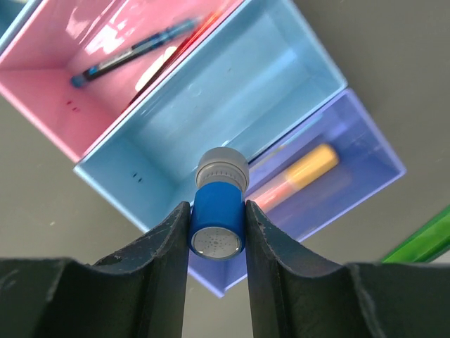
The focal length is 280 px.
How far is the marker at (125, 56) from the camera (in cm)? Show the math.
Real span ≈ 11.5 cm
Endpoints: (72, 84), (197, 19)
Span in pixels = sqrt((197 - 72)^2 + (84 - 19)^2) = 141 px
Depth = focal length * real span / span in pixels = 280 * 11.5 / 141 = 22.8 cm
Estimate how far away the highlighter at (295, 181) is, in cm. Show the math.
Real span ≈ 2.2 cm
Endpoints: (287, 169), (301, 189)
Span in pixels = sqrt((301 - 287)^2 + (189 - 169)^2) = 24 px
Depth = focal length * real span / span in pixels = 280 * 2.2 / 24 = 25.7 cm
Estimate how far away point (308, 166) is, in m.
0.237
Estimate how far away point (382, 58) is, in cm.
22.0
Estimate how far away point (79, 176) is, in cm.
27.0
